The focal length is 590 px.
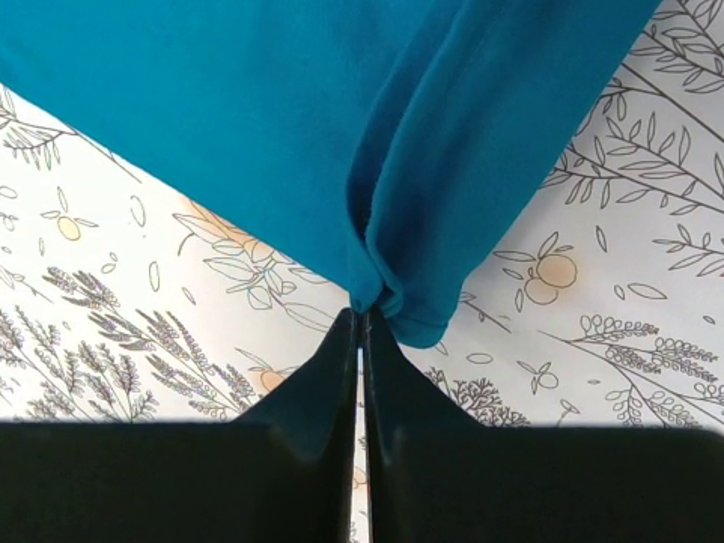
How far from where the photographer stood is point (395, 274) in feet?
0.507

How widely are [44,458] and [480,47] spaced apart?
0.118 m

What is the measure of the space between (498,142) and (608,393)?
3.14 inches

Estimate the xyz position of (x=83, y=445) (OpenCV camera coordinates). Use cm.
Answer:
(-1.6, 1.0, 3.4)

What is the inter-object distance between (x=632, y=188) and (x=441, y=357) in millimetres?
74

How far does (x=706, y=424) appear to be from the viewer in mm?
160

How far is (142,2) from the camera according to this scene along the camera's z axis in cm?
14.8

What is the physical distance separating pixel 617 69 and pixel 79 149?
15.5 cm

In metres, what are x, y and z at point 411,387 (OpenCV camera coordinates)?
(0.008, 0.018, 0.094)

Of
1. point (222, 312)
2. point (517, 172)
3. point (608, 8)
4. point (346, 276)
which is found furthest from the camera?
point (222, 312)

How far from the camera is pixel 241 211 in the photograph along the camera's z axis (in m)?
0.173

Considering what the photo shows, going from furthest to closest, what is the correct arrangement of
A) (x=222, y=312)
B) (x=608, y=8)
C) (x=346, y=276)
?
(x=222, y=312) > (x=346, y=276) > (x=608, y=8)

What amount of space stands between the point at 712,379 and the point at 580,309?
0.126 ft

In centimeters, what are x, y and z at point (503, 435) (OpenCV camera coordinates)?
(0.8, 0.9, 3.4)

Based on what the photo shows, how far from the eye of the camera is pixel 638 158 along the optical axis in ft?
0.425

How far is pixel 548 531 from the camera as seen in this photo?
0.101 ft

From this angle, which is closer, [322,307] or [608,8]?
[608,8]

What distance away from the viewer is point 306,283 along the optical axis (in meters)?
0.181

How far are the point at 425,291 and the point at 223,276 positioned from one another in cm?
6.9

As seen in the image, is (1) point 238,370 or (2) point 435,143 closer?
(2) point 435,143

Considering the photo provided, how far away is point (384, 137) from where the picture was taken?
0.145m

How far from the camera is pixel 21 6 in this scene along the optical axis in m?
0.158

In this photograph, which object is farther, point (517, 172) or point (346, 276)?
point (346, 276)
